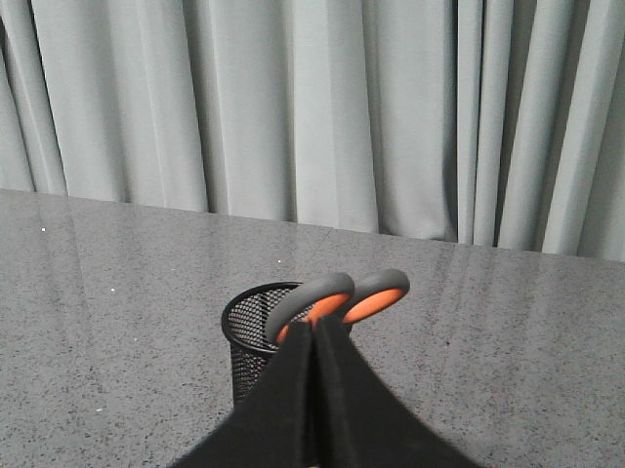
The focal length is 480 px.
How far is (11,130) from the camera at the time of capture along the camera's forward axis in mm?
841

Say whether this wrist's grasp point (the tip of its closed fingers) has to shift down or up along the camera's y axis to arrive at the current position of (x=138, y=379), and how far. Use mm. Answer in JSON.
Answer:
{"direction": "down", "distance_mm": 100}

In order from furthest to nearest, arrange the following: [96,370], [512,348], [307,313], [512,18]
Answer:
1. [512,18]
2. [512,348]
3. [96,370]
4. [307,313]

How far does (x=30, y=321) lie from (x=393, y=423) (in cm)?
51.6

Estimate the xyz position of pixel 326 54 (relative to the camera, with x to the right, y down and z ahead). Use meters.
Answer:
(0.014, -0.229, 0.646)

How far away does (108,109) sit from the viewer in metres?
0.788

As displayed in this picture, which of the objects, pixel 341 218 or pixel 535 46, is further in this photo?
pixel 341 218

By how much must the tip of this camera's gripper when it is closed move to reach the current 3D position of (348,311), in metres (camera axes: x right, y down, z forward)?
(0.016, 0.013, 0.126)

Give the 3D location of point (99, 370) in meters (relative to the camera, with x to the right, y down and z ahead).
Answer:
(-0.187, 0.127, 0.416)

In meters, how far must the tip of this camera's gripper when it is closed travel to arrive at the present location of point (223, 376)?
0.319

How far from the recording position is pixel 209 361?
429 millimetres

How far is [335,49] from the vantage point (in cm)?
64.0

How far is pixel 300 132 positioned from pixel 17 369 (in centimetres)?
45.7

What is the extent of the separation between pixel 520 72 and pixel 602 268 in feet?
0.898

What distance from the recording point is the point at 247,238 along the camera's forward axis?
0.687 metres

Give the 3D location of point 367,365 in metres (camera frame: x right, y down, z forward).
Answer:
(0.010, 0.026, 0.090)

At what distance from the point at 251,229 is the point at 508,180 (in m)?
0.379

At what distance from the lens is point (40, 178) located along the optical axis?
0.874 metres

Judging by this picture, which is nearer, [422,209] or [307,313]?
[307,313]

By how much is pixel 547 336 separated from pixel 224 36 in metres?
0.553

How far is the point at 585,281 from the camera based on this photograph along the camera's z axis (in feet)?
1.897

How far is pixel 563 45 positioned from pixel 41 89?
31.13 inches

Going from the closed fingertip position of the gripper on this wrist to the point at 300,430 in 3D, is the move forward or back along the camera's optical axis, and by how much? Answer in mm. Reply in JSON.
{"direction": "back", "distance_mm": 48}

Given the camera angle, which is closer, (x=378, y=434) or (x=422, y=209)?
(x=378, y=434)

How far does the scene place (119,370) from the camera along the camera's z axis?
417 millimetres

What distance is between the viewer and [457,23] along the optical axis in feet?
2.059

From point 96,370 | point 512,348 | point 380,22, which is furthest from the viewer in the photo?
point 380,22
